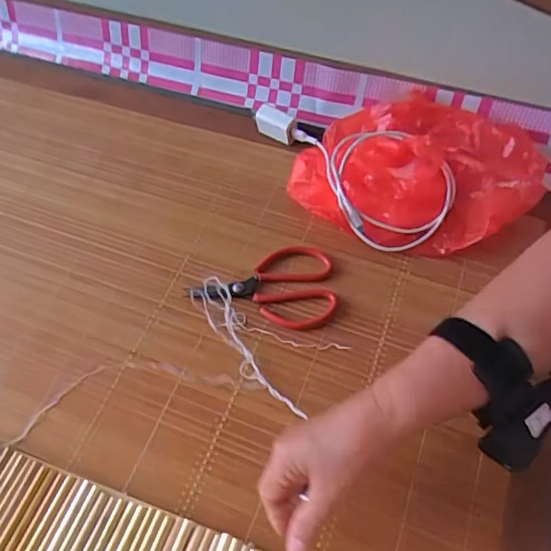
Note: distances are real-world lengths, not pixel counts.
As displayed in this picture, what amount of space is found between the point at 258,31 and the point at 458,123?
0.263 metres

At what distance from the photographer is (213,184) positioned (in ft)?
2.036

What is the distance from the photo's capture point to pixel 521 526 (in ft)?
1.400

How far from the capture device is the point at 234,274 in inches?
22.08

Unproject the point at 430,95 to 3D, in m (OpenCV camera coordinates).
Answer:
(0.179, -0.208, 0.616)

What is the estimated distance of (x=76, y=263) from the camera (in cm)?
56.4

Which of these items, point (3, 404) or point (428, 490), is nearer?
point (428, 490)

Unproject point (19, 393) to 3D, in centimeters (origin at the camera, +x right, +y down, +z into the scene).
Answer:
(-24.8, 11.4, 48.4)

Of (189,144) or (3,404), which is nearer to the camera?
(3,404)

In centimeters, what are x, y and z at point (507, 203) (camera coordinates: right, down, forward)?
(23.1, -7.1, 52.8)

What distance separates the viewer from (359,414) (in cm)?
34.5

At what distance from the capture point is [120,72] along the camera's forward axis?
73.7 centimetres

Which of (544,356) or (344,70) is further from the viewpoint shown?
(344,70)

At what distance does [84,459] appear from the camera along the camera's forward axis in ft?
1.470

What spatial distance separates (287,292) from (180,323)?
0.116 m

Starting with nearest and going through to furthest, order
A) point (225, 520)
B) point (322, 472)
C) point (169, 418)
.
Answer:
point (322, 472) → point (225, 520) → point (169, 418)

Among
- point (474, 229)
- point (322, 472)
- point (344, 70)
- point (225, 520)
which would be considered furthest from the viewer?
point (344, 70)

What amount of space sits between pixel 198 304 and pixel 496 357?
0.961 feet

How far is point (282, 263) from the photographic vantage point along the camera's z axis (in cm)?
55.8

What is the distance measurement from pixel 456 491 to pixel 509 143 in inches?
14.55

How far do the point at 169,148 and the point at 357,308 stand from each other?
0.324 m

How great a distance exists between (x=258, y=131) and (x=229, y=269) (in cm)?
20.2

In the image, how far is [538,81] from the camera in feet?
1.849
